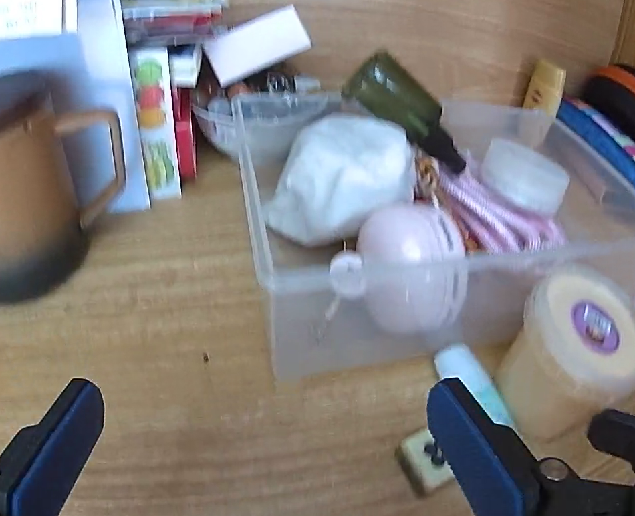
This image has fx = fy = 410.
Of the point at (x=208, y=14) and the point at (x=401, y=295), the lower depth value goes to the point at (x=401, y=295).
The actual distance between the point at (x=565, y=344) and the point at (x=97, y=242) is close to 26.2 centimetres.
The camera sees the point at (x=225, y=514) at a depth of 13.5 centimetres.
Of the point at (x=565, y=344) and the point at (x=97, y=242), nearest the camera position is the point at (x=565, y=344).
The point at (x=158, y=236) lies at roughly 24.7 centimetres from the camera.
